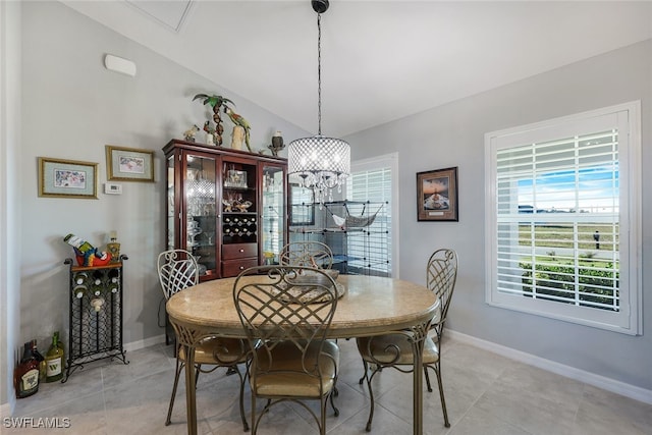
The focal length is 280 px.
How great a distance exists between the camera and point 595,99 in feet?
6.81

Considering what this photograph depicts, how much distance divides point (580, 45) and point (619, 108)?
0.53 m

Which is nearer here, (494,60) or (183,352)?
(183,352)

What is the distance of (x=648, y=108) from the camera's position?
187 cm

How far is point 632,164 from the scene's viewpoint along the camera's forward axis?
1918 millimetres

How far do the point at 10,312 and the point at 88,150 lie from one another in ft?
4.48

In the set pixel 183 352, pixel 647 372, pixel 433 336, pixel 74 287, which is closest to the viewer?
pixel 183 352

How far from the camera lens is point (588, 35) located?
195 cm

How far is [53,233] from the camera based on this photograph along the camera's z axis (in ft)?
7.68

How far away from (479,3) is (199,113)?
2.70m

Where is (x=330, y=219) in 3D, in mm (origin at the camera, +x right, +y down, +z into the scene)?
(61, 27, 3783)

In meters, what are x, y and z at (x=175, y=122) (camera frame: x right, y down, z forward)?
(-1.56, -0.98, 2.93)

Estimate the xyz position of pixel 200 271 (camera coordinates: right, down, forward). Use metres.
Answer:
(-1.24, 0.53, 2.78)

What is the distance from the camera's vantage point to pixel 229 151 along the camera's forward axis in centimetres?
289

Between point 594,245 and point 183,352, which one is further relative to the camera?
point 594,245

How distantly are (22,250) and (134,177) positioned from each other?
38.2 inches

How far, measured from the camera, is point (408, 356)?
5.26 ft

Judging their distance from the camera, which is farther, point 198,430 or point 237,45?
point 237,45

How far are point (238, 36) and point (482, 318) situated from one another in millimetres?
3390

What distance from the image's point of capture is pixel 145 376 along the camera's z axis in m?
2.24

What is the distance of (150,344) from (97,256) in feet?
3.39

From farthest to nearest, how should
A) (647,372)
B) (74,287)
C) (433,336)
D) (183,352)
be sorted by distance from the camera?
(433,336) > (74,287) > (647,372) > (183,352)

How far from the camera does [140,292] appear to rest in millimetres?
2748
